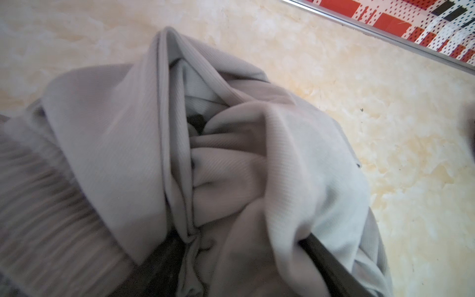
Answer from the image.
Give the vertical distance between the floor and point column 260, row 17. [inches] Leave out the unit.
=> 0.0
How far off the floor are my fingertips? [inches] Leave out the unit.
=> 2.2
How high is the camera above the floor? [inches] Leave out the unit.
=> 6.2
